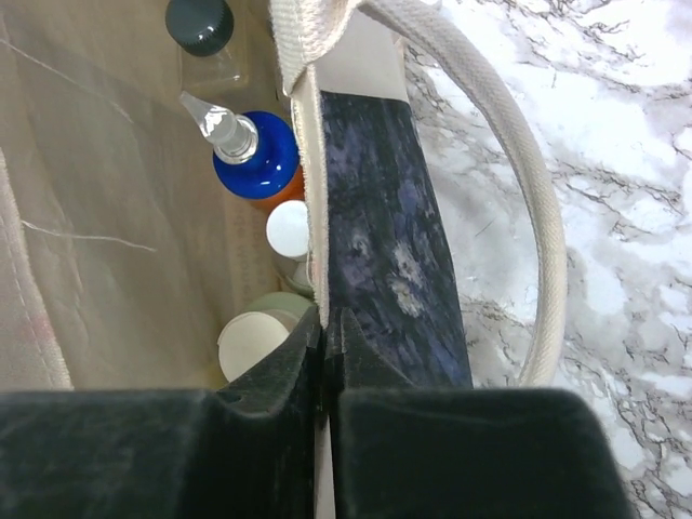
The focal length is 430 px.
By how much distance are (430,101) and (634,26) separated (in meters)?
0.178

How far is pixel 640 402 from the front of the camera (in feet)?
1.103

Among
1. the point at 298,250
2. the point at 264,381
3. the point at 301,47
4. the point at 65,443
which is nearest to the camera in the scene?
the point at 65,443

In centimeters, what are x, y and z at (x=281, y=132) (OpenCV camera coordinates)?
(-3.9, -7.6, 24.9)

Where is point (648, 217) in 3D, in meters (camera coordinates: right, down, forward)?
(0.246, -0.036, 0.344)

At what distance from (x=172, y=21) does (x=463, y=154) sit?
0.249m

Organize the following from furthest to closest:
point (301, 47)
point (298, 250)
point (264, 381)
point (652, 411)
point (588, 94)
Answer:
point (588, 94) > point (652, 411) > point (298, 250) > point (301, 47) > point (264, 381)

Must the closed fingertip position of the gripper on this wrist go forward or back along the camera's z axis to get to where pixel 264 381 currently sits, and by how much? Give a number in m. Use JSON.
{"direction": "back", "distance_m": 0.066}

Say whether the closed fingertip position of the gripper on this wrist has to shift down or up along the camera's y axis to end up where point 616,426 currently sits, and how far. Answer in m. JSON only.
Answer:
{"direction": "down", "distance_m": 0.114}

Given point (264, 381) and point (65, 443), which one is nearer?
point (65, 443)

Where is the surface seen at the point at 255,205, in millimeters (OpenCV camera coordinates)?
(-60, -36, 279)

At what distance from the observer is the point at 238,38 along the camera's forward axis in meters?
0.237

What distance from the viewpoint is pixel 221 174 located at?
26.0 cm

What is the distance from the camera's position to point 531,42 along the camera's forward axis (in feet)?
1.216

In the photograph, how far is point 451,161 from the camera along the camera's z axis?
1.239ft

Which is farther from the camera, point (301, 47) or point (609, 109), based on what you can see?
point (609, 109)

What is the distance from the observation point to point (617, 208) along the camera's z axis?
34.9cm

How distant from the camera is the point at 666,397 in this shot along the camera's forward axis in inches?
13.10

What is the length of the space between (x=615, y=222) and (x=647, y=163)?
0.054m

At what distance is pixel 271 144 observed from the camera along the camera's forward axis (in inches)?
9.65

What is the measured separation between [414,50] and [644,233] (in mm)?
254

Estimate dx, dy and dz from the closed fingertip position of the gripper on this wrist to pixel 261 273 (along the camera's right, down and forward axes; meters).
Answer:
(-0.063, -0.009, 0.195)

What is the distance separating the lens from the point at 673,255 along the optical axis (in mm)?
339

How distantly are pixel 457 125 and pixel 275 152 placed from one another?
0.201 m

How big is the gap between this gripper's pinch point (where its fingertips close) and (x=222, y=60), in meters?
0.170

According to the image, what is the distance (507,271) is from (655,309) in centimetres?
11.8

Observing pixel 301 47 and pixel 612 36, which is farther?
pixel 612 36
